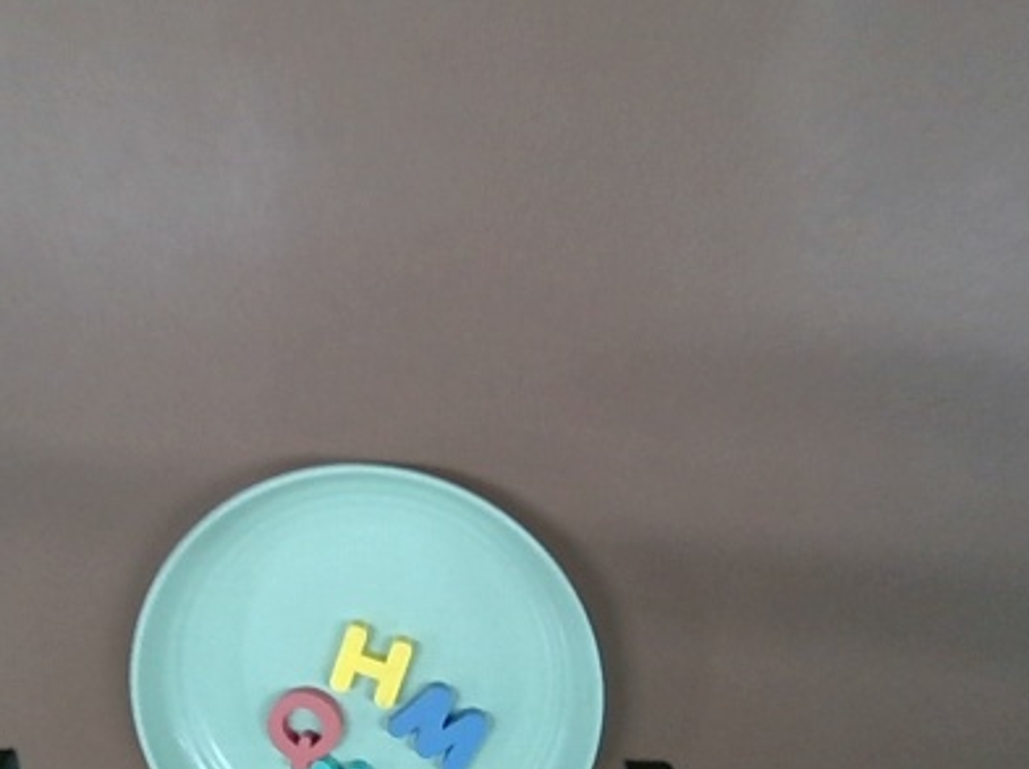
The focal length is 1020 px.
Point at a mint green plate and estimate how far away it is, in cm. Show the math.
Position in the image: (320, 547)
Edge pixels: (132, 687), (600, 687)
Span in pixels = 600 - 132 = 468 px
Real span ~ 19.9 cm
Depth = focal length * real span / span in pixels = 1020 * 19.9 / 468 = 43.4 cm
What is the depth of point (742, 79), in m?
0.40
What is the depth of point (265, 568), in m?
0.45
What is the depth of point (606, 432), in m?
0.43
